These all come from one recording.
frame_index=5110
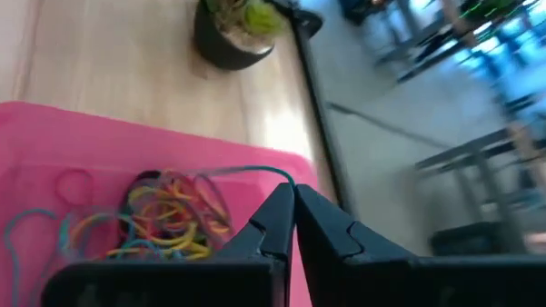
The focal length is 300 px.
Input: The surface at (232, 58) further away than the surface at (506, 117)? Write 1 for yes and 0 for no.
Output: 0
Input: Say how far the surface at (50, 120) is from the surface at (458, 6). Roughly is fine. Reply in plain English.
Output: Roughly 3.4 m in a straight line.
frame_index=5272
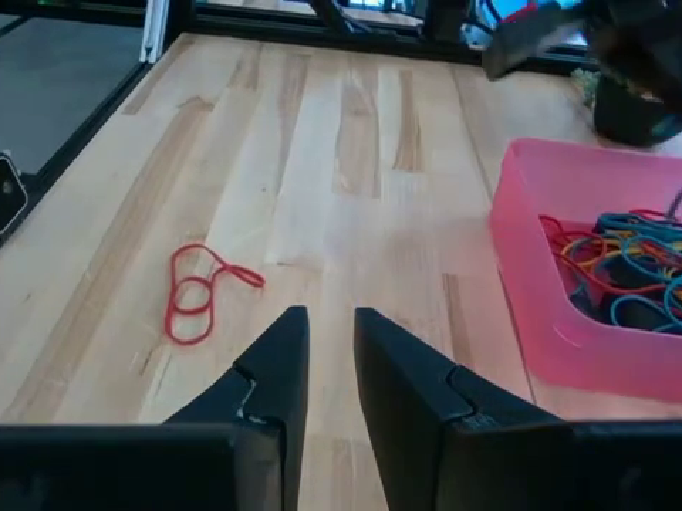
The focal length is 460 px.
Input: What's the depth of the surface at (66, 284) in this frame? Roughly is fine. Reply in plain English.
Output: Its depth is about 0.3 m.
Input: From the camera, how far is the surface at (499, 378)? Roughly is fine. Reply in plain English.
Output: Close to 0.3 m.
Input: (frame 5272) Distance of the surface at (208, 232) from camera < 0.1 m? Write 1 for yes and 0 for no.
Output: 0
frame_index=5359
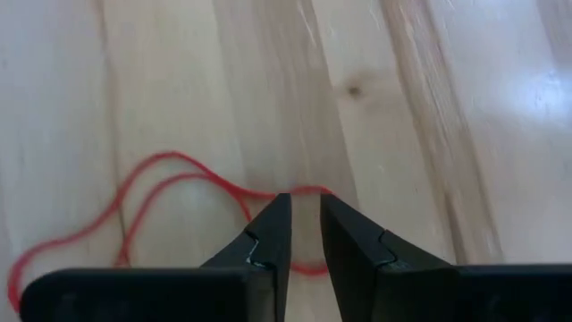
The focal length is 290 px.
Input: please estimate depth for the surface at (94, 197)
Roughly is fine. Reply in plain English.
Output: Roughly 0.1 m from the viewpoint.
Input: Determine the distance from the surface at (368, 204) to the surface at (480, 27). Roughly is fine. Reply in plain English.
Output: About 0.1 m, straight-line.
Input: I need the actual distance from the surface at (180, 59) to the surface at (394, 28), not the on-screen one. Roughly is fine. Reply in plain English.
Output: I get 0.1 m.
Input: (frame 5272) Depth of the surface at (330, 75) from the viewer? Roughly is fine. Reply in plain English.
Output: I'd say 0.6 m.
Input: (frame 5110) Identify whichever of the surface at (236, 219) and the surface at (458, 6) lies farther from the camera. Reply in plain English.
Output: The surface at (458, 6) is further away.
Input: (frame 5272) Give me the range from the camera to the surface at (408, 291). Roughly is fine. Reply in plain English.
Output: That's 0.3 m.
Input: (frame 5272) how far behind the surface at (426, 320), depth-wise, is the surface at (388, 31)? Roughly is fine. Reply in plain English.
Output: Just about 0.3 m.
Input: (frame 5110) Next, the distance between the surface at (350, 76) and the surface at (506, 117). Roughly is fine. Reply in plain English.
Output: Somewhere around 2.7 m.
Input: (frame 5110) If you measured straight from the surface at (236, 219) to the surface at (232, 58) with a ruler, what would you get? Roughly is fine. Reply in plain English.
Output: Roughly 0.2 m in a straight line.
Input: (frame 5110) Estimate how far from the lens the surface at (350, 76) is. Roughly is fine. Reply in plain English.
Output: 2.7 m, roughly.
